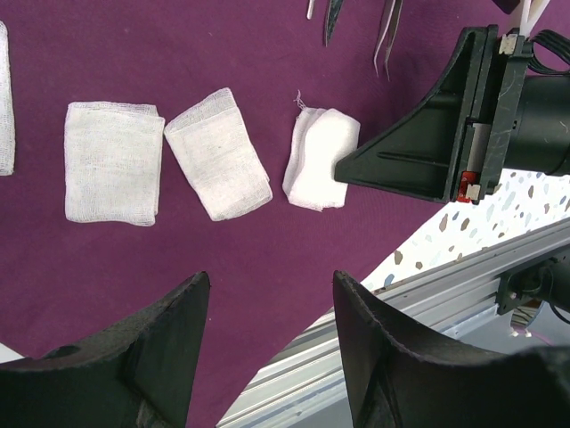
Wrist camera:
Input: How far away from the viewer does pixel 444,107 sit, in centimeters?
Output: 21.4 centimetres
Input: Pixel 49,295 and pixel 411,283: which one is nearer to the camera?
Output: pixel 49,295
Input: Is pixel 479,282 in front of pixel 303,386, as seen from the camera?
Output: no
